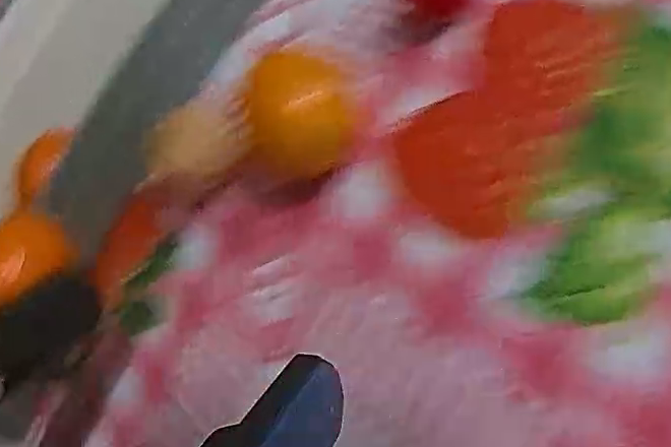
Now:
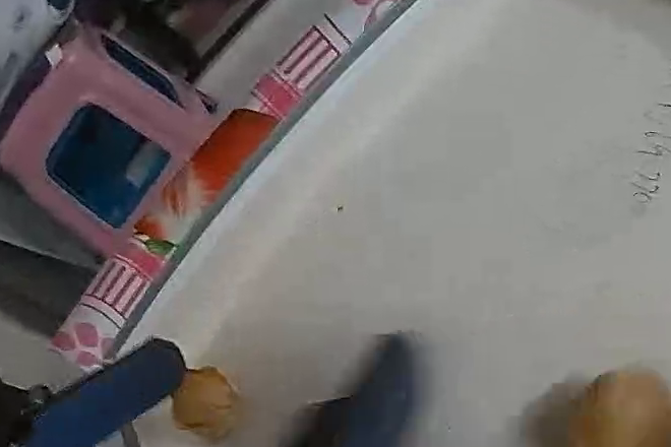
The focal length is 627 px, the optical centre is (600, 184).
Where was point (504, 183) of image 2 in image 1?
out of view
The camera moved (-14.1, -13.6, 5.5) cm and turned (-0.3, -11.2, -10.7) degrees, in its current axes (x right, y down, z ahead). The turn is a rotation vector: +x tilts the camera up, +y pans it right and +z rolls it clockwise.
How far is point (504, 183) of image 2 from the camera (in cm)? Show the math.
Same point in image 1: out of view, so can't triangulate
Estimated depth ≈ 22.1 cm
